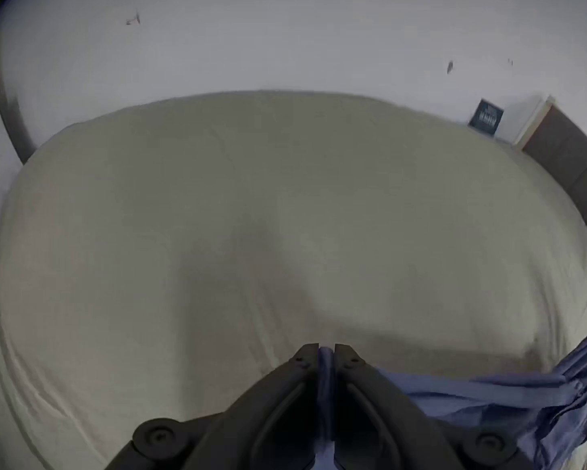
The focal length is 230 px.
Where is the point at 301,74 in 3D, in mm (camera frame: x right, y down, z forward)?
(6, -477, 574)

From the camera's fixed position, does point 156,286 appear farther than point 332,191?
No

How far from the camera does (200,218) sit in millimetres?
271

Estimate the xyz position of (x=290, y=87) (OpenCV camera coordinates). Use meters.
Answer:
(-0.023, -0.445, 0.603)

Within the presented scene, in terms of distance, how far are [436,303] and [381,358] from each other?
0.327ft

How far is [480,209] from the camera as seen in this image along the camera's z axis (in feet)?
1.089

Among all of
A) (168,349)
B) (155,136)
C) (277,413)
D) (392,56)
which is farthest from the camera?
(392,56)

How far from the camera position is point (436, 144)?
46.3 centimetres

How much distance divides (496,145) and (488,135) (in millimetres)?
86

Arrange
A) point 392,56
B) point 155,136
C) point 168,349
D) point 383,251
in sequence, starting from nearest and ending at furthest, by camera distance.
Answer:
1. point 168,349
2. point 383,251
3. point 155,136
4. point 392,56

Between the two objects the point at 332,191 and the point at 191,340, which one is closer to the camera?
the point at 191,340

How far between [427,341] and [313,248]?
0.165 meters

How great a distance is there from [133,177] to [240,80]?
1.486 feet

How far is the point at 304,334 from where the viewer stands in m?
0.201

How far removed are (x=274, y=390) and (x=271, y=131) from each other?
418mm

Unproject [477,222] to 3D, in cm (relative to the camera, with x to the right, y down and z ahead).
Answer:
(31.8, -2.8, 31.0)

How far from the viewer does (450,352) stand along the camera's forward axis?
18.9cm

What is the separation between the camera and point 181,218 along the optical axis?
271 mm

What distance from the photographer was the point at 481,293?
231mm

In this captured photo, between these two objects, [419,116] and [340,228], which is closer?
[340,228]

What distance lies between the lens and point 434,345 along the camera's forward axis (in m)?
0.194

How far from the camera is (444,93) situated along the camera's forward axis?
60.0cm

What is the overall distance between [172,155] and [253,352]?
33.8cm
